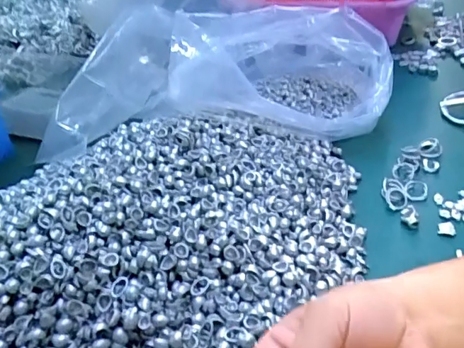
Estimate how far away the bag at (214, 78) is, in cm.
53.1
